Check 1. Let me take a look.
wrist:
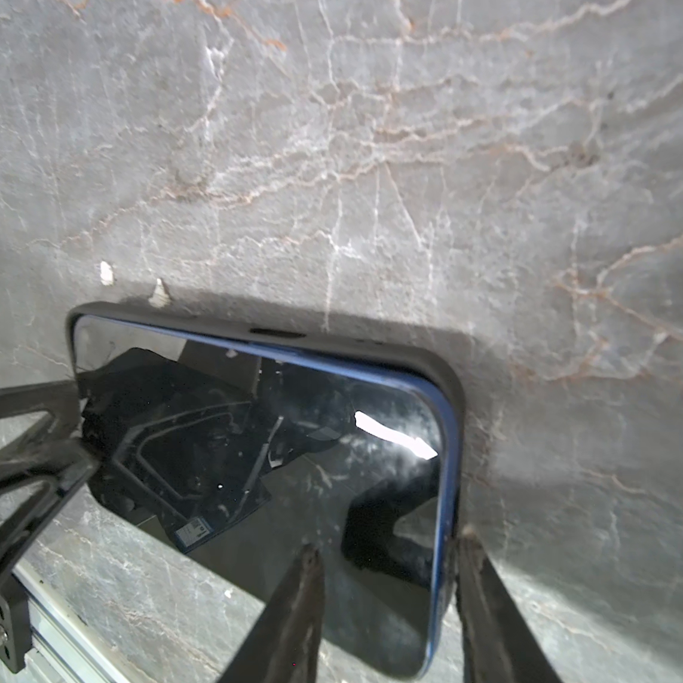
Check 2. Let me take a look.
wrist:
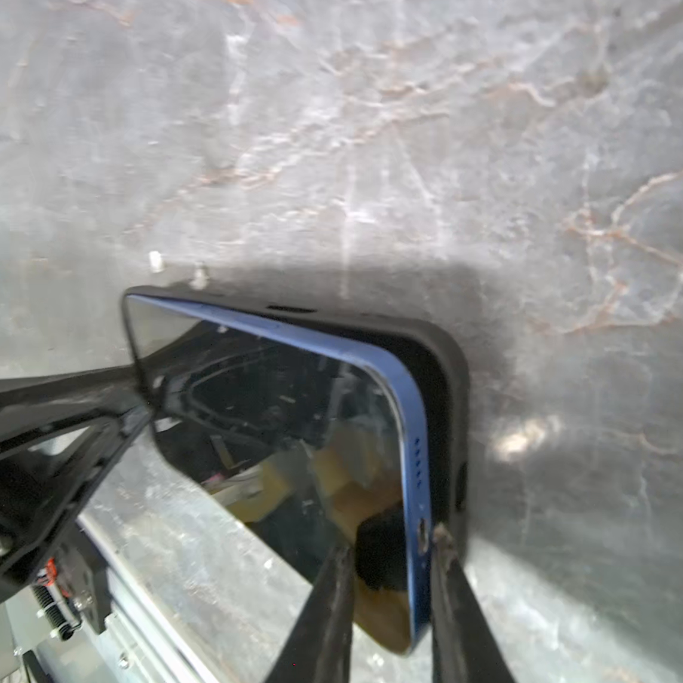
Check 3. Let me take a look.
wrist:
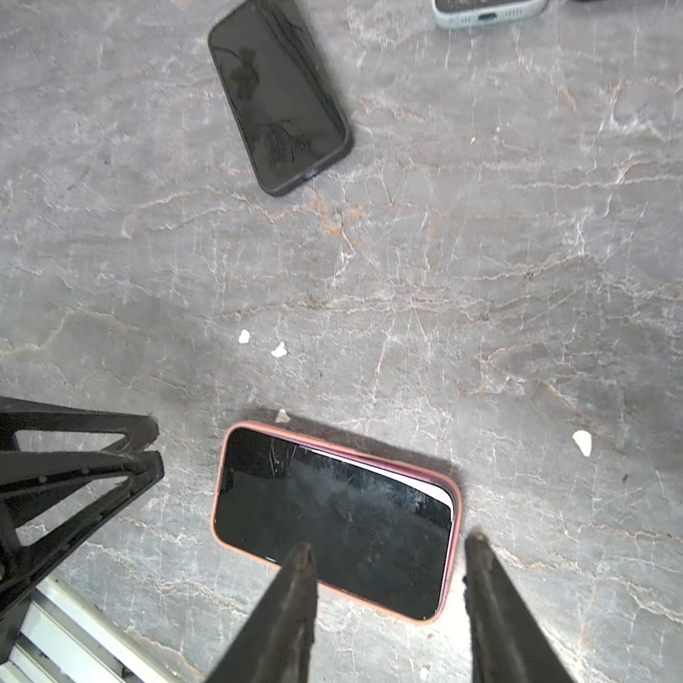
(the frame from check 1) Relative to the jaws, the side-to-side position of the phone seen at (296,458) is 22 mm left.
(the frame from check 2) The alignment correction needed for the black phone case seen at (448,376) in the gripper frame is 15 mm right and 37 mm up.
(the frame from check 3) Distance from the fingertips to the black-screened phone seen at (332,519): 157 mm.
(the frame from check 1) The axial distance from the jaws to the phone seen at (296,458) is 19 mm.
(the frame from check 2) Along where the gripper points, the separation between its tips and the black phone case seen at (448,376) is 18 mm.
